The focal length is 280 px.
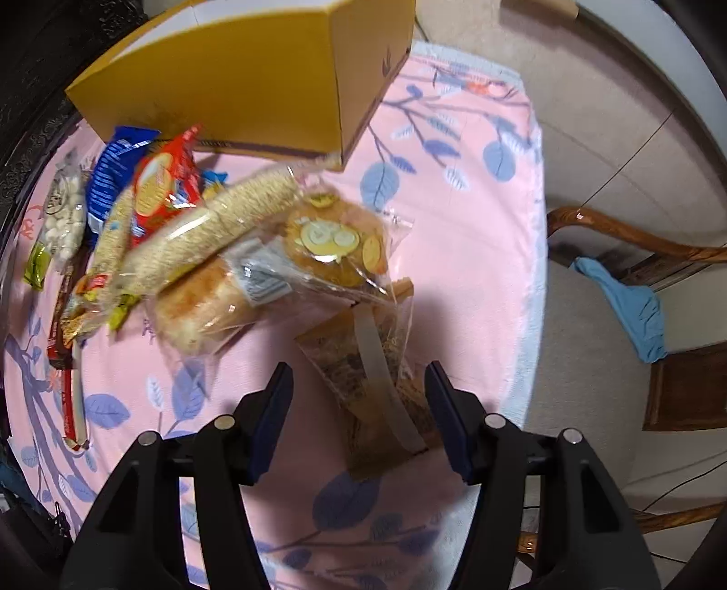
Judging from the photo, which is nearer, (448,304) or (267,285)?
(267,285)

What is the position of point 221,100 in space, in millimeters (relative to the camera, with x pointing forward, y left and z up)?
(128, 89, 124)

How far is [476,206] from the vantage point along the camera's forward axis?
17.3 centimetres

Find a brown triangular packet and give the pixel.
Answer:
[377,386]

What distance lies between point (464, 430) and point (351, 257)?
8.1cm

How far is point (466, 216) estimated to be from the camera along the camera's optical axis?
0.171 meters

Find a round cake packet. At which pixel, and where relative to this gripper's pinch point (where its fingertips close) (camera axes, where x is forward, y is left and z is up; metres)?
(336, 245), offset (-0.010, 0.011, 0.059)

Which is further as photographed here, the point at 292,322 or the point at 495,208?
the point at 495,208

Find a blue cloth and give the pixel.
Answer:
(632, 309)

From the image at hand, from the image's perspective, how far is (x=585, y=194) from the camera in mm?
411

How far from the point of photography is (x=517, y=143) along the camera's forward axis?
0.195 metres

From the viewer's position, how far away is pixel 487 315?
153 millimetres

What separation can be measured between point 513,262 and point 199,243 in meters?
0.181

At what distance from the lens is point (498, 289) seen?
157 mm

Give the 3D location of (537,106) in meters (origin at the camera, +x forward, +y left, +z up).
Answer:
(0.299, -0.281, 0.304)

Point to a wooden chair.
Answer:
(638,240)

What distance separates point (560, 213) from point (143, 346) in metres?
0.570

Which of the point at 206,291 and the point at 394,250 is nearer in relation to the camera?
the point at 206,291

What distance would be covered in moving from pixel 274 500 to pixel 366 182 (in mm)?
210

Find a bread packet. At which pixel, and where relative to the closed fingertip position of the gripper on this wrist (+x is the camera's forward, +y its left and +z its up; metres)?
(205,304), offset (-0.013, 0.074, 0.033)

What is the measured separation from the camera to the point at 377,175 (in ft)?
0.594

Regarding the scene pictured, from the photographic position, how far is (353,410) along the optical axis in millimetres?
115
